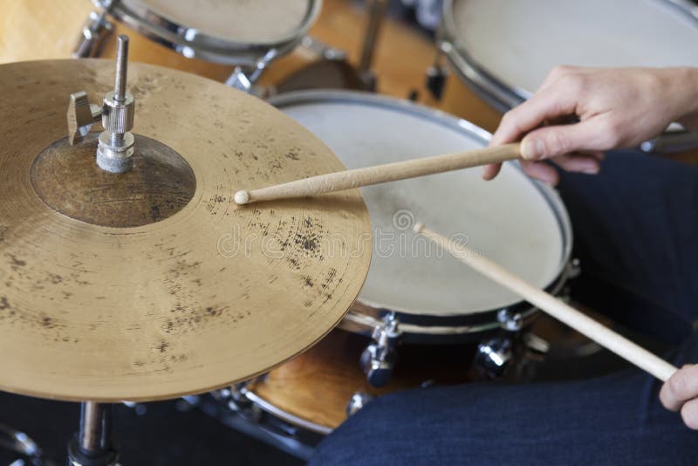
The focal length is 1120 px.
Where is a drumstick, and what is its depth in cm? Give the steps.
Position in the image: (381, 174)
Edges: (235, 198), (520, 148)
Size in pixels = √((520 - 235)² + (198 - 148)²) = 289 px
Actual size ≈ 25.3 cm
Depth = focal length · actual size / size in pixels = 1120 · 25.3 / 289 = 98.0 cm
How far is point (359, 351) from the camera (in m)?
1.105
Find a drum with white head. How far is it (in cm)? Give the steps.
Position in the image: (442, 207)
Edges: (327, 92), (521, 317)
Size in pixels = √((521 - 327)² + (317 - 92)²) = 297 px
Actual size ≈ 33.0 cm
Depth = focal length · actual size / size in pixels = 1120 · 33.0 / 297 = 124.4 cm
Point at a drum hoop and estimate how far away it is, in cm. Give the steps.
Position in the image: (456, 126)
Edges: (333, 90), (558, 291)
Size in pixels = √((558 - 333)² + (291 - 90)²) = 302 px
Actual size ≈ 36.4 cm
Depth = focal length · actual size / size in pixels = 1120 · 36.4 / 302 = 135.0 cm
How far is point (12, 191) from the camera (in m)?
0.897
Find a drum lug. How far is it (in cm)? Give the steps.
Position in the image: (381, 352)
Edges: (372, 385), (393, 312)
Size in pixels = √((393 - 372)² + (385 - 312)²) = 76 px
Actual size ≈ 7.2 cm
Depth = focal length · actual size / size in pixels = 1120 · 7.2 / 76 = 106.1 cm
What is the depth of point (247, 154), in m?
1.000
